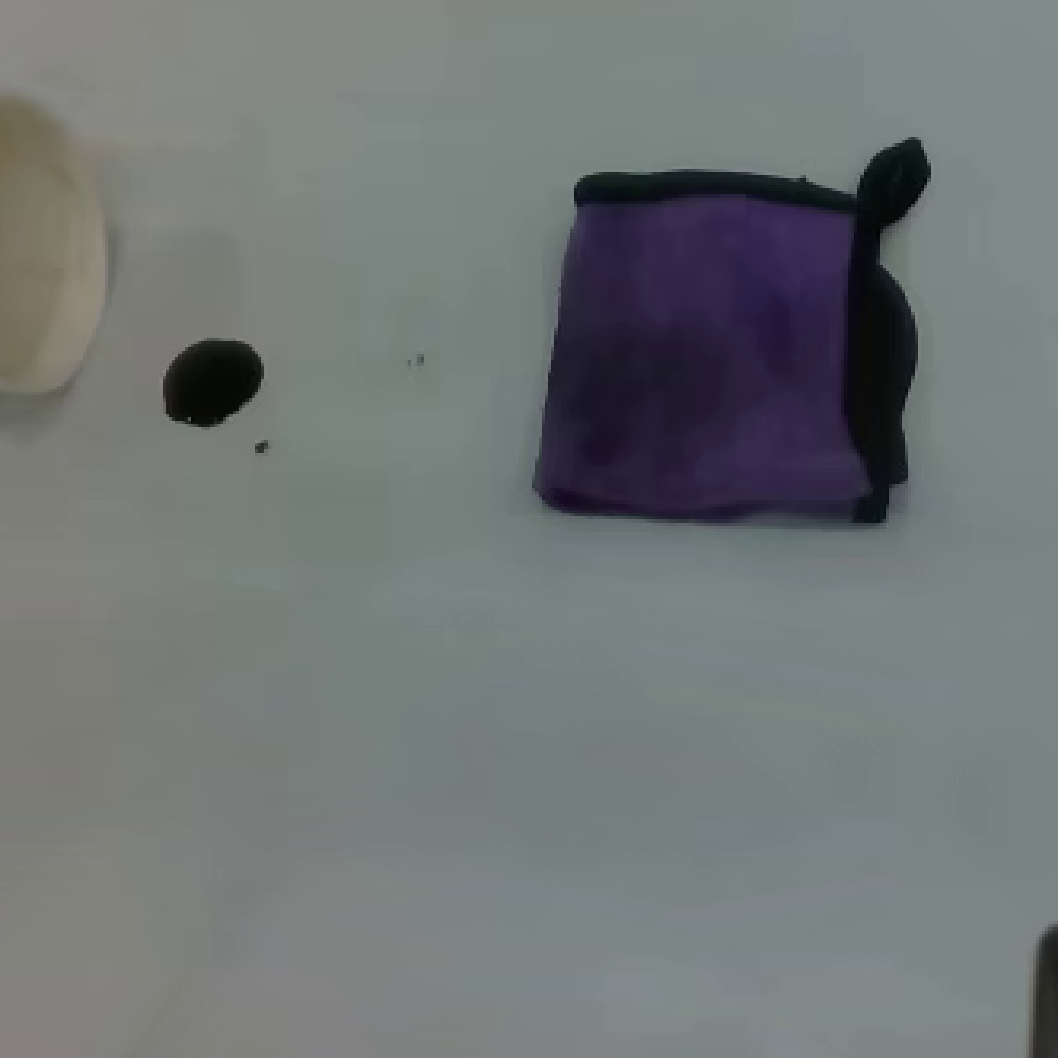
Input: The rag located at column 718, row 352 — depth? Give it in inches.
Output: 23.1 in
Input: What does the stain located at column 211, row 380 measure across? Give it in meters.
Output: 0.031 m
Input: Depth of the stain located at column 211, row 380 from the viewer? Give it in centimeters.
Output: 61.0 cm
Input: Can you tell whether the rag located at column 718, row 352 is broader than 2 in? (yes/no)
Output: yes
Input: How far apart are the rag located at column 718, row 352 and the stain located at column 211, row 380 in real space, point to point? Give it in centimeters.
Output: 16.1 cm
